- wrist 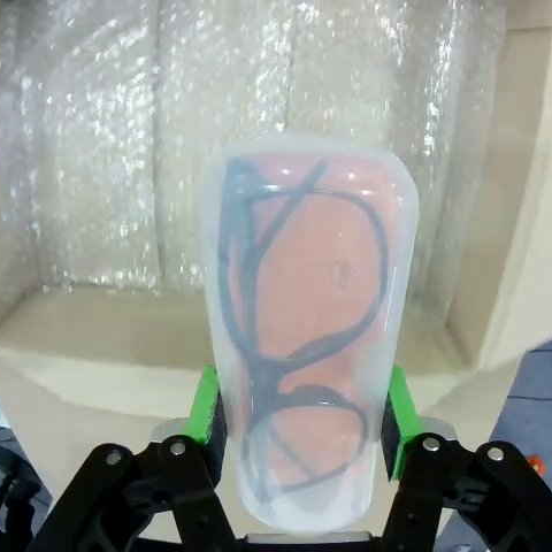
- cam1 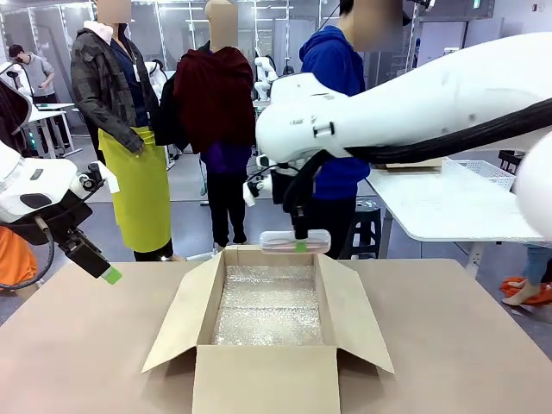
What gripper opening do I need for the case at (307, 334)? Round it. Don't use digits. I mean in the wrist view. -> six centimetres
